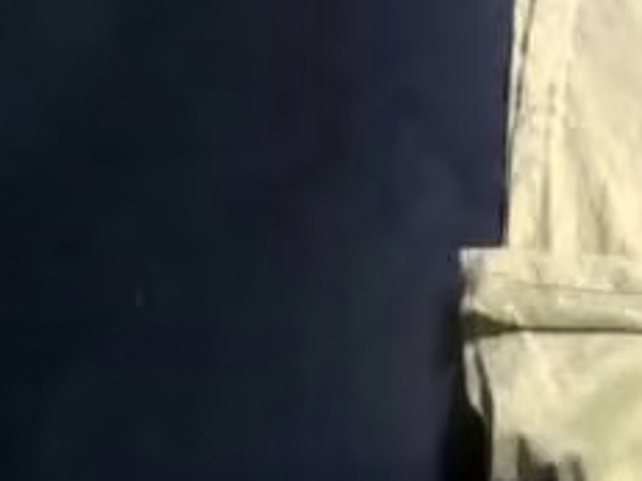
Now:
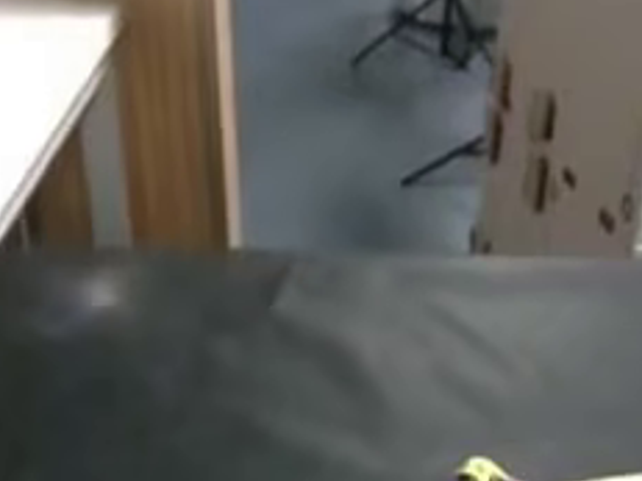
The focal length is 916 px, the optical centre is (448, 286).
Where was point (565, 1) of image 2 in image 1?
out of view
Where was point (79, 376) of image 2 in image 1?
out of view
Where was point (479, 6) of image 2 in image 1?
out of view
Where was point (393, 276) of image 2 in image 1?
out of view
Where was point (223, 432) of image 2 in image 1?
out of view
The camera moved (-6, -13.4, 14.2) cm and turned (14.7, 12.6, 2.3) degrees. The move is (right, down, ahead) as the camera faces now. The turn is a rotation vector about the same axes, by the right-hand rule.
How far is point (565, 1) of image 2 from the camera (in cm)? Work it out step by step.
Match in image 1: out of view, so can't triangulate
Depth by eye ≈ 142.3 cm
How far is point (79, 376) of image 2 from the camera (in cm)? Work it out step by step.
Match in image 1: out of view, so can't triangulate
Depth by eye ≈ 41.3 cm
